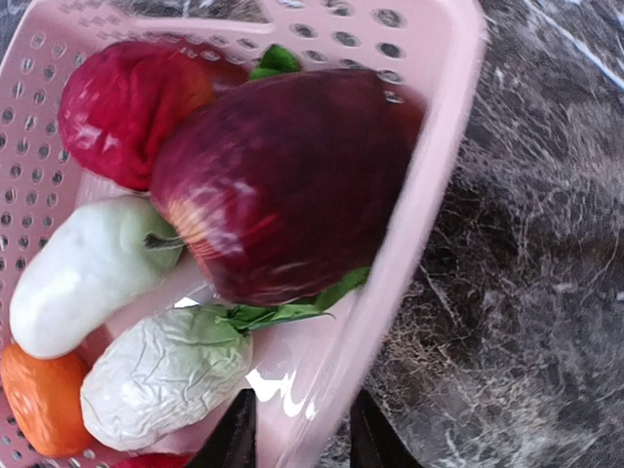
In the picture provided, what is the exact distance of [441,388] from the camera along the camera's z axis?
13.2cm

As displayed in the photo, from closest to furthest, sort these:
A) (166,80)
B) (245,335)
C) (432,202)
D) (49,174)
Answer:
(432,202)
(166,80)
(245,335)
(49,174)

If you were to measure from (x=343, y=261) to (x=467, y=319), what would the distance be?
7.1 cm

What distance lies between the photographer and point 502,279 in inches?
4.95

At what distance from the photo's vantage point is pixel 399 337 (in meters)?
0.138

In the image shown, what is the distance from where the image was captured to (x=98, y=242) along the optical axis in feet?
0.404

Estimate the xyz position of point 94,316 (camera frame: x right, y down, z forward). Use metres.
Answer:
(-0.098, 0.038, 0.132)

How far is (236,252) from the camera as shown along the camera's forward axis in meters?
0.089

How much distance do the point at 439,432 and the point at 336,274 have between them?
0.102 metres

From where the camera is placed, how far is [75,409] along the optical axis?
0.142 m

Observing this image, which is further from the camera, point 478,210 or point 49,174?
point 49,174

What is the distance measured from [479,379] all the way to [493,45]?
0.157 metres

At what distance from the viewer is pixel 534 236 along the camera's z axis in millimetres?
122

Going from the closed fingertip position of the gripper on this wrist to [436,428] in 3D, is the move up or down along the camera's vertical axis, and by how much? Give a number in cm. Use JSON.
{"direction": "down", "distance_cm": 4.0}

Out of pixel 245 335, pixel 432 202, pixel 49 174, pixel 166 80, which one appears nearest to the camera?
pixel 432 202

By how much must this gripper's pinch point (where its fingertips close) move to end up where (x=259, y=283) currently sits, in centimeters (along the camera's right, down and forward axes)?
(-1.3, -3.8, 0.2)

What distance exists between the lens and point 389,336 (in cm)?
13.9

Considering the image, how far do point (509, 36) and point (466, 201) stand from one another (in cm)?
8.9

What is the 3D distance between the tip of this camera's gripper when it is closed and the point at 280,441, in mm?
81

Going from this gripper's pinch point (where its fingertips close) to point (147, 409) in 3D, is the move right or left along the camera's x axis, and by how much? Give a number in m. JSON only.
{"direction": "left", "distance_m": 0.066}

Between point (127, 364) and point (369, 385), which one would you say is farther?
point (369, 385)

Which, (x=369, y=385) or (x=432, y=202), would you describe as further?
(x=369, y=385)

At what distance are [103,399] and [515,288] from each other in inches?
7.55

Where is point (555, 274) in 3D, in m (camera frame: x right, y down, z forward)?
(0.112, 0.018, 0.118)

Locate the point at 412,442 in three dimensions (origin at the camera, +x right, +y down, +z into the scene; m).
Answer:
(0.053, 0.101, 0.135)

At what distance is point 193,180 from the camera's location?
9.0 centimetres

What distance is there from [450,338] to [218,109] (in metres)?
0.128
